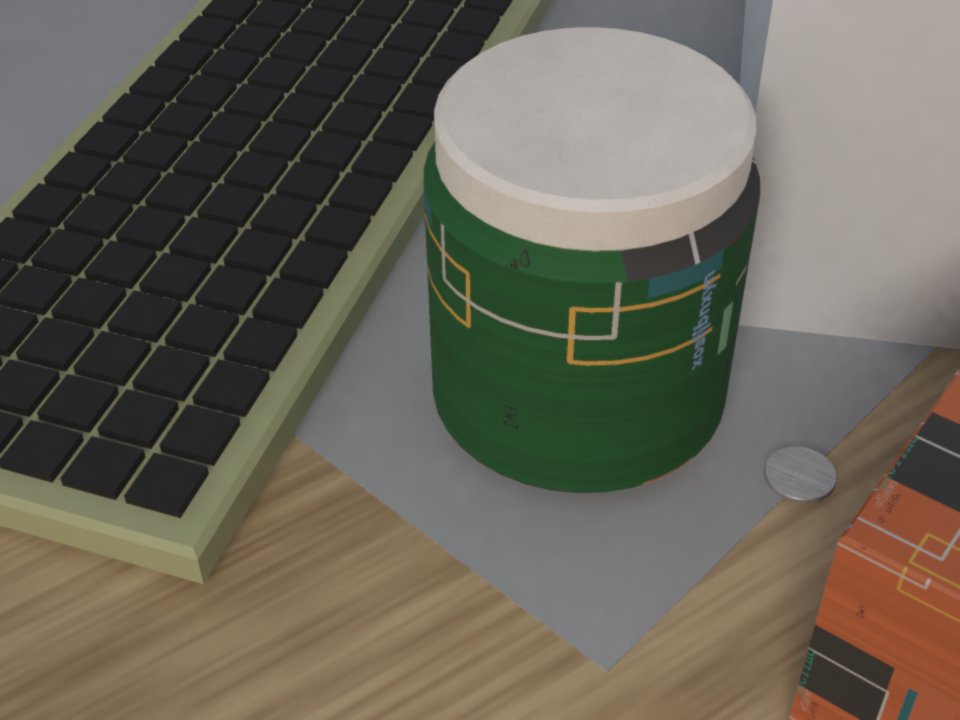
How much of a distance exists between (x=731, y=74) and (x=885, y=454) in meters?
0.198

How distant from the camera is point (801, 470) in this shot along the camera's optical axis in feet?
1.245

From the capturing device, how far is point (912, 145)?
1.216ft

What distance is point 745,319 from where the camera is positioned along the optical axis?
0.424 m

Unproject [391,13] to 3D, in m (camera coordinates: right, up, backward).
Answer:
(-0.034, 0.135, -0.530)

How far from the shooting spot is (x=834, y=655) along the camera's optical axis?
0.296 m

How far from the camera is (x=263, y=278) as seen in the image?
1.369 feet

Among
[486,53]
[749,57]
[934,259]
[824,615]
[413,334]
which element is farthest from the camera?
[749,57]

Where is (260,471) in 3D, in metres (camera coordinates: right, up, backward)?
(-0.060, -0.030, -0.373)

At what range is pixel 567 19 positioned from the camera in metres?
0.559

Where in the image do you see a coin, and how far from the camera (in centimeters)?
(800, 475), 37.8 centimeters

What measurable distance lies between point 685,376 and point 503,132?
7.8 cm

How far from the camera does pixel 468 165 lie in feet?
1.044

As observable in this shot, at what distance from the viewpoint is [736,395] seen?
40.3cm

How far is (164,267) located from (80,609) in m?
0.117

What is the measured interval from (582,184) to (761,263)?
0.114 meters

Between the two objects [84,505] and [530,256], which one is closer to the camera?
[530,256]

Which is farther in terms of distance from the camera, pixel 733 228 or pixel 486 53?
pixel 486 53
